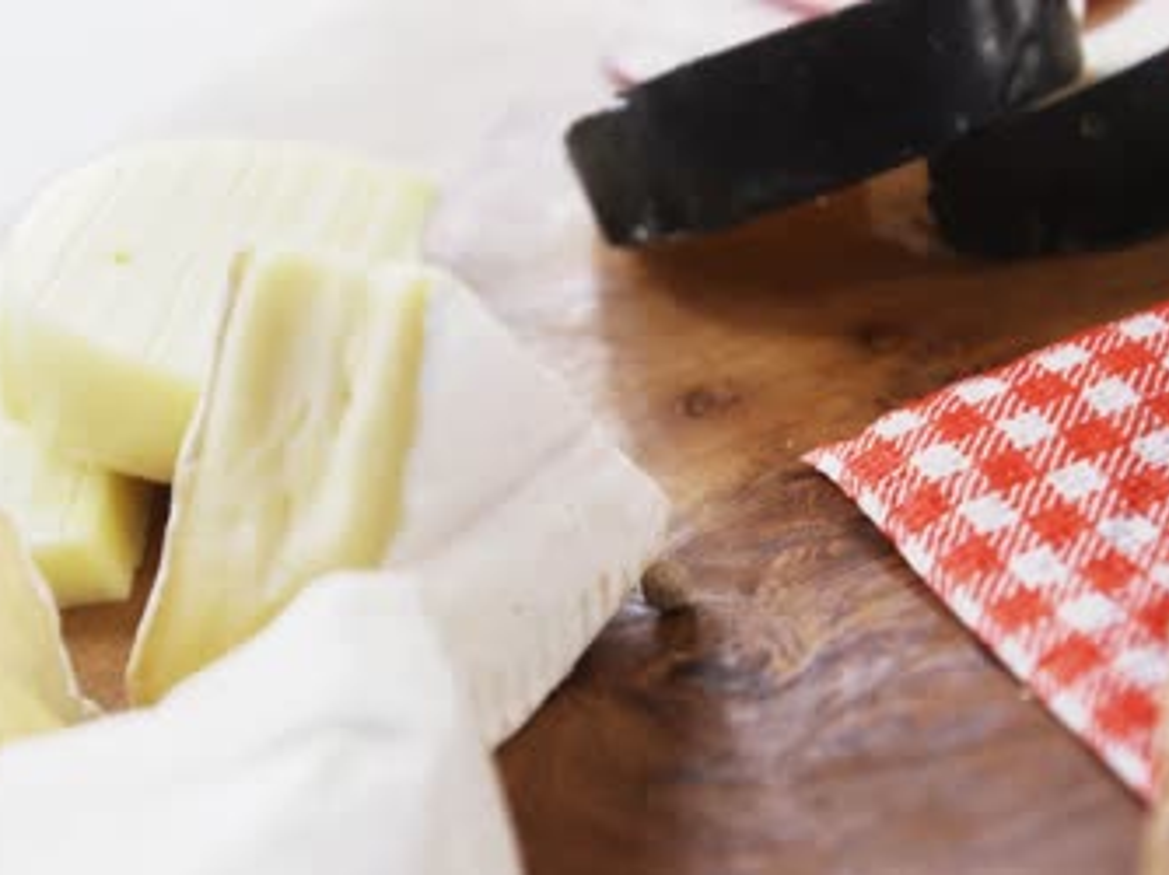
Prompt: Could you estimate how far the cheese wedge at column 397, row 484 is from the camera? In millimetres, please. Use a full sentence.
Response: In this image, the depth of the cheese wedge at column 397, row 484 is roughly 319 mm.

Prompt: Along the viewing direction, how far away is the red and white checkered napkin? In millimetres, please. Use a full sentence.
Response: Along the camera's viewing axis, the red and white checkered napkin is 334 mm out.

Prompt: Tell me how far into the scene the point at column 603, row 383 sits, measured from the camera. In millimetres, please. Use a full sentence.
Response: The camera is separated from the point at column 603, row 383 by 393 mm.

